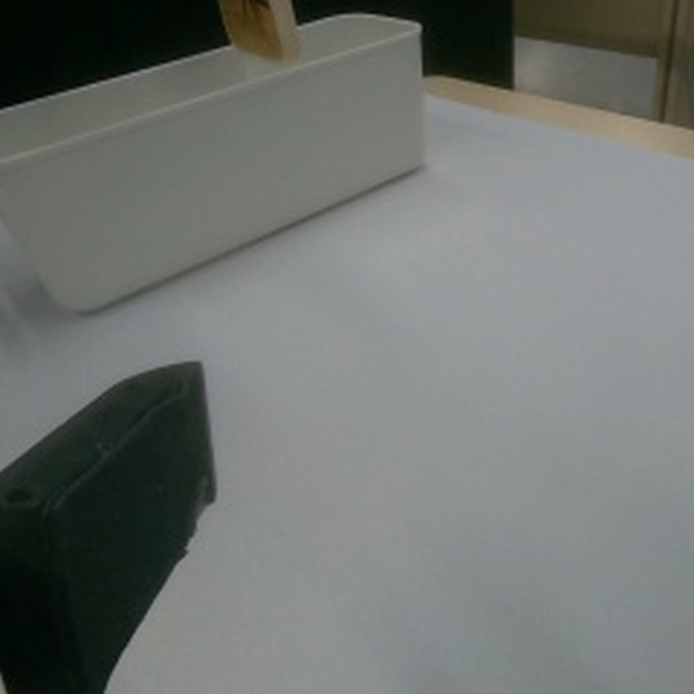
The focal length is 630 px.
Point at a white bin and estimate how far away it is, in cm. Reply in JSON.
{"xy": [140, 172], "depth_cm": 33.5}
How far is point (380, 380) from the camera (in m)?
0.290
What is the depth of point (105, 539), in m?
0.064
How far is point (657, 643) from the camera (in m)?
0.186
